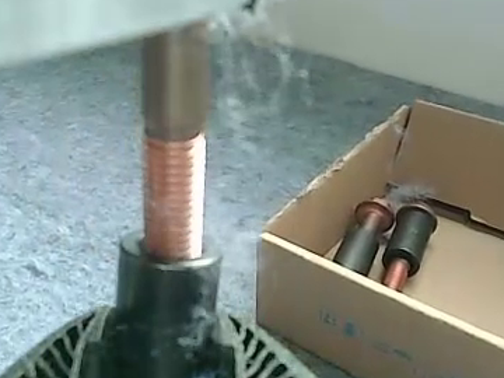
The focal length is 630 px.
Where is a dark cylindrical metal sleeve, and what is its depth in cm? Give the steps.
Position in the image: (163, 325)
Edges: (106, 333), (212, 344)
Apparent size = √((212 − 106)² + (344 − 333)²) = 107 px
Physical size ≈ 1.9 cm
Distance = focal length × physical size ÷ apparent size = 630 × 1.9 ÷ 107 = 11.2 cm
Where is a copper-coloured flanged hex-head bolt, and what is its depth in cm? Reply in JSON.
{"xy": [374, 217], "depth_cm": 32.4}
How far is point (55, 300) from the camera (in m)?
0.305
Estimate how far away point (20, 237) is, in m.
0.346
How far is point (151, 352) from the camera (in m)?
0.108
